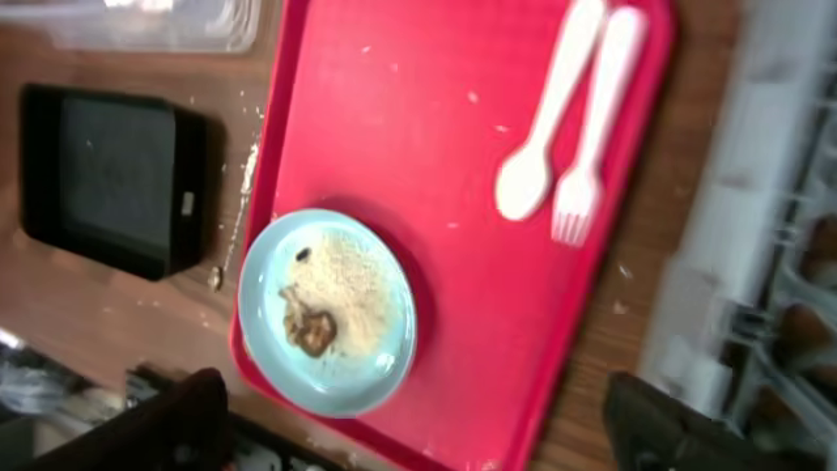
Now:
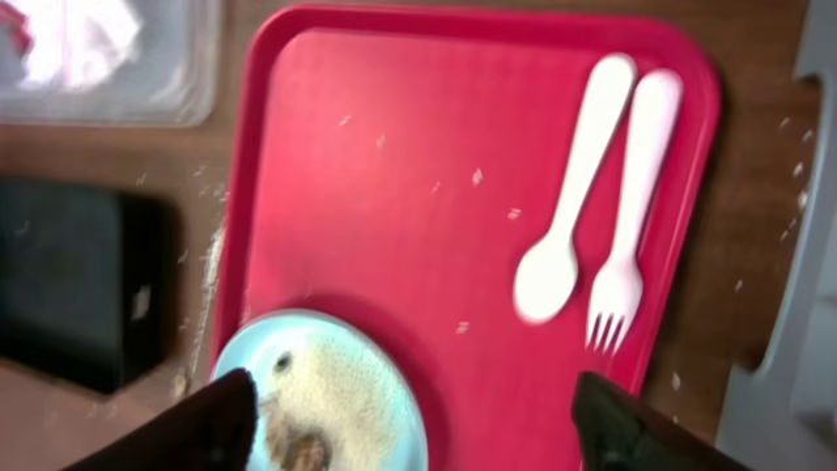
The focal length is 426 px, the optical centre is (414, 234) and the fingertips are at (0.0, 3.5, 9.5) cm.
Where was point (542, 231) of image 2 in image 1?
[523, 143]
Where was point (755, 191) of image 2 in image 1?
[696, 111]
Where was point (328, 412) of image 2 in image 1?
[338, 294]
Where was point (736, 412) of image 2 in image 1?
[667, 295]
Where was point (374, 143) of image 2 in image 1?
[389, 68]
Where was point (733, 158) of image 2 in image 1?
[682, 82]
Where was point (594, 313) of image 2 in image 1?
[559, 212]
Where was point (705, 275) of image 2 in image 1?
[653, 181]
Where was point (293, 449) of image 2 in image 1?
[307, 323]
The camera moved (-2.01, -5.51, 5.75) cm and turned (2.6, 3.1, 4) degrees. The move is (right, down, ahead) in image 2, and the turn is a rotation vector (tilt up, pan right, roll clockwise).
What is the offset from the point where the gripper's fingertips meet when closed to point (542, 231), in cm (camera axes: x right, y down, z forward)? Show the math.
In image 1: (523, 143)
Lens distortion: small
Without the rotation = (523, 143) rotated by (-2.6, -3.1, -4) degrees = (492, 158)
Parallax in y = 158 - 231 = -73 px
Pixels from centre = 158 - 234 = -76 px
Depth = (focal length * move down - pixels from centre * move ahead) / parallax = (426 * (-5.51) - (-76) * 5.75) / (-73) = (-2347.26 - (-437)) / (-73) = -1910.26 / (-73) = 26.2 cm
Right of the camera = (x - centre x) * depth / focal length = (542 - 414) * 26.2 / 426 = 7.9 cm
Down from the camera = (y - centre y) * depth / focal length = (231 - 234) * 26.2 / 426 = -0.2 cm
From the fingertips = (right, down, depth) - fingertips = (7.9, -0.2, 26.2) - (0.0, 3.5, 9.5) = (7.9, -3.7, 16.7) cm
Is that point where the fingertips would close? no
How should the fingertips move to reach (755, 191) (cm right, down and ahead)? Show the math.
In image 1: (696, 111)
Lens distortion: small
Without the rotation = (696, 111) rotated by (-2.6, -3.1, -4) degrees = (653, 118)
Parallax in x = 653 - 755 = -102 px
Pixels from centre = 653 - 414 = 239 px
Depth = (focal length * move right - pixels from centre * move ahead) / parallax = (426 * (-2.01) - 239 * 5.75) / (-102) = (-856.26 - 1374.25) / (-102) = -2230.51 / (-102) = 21.9 cm
Right of the camera ~ 17.8 cm
Down from the camera ~ -2.2 cm
From the fingertips = (right, down, depth) - fingertips = (17.8, -2.2, 21.9) - (0.0, 3.5, 9.5) = (17.8, -5.7, 12.4) cm
Is that point where the fingertips would close? no
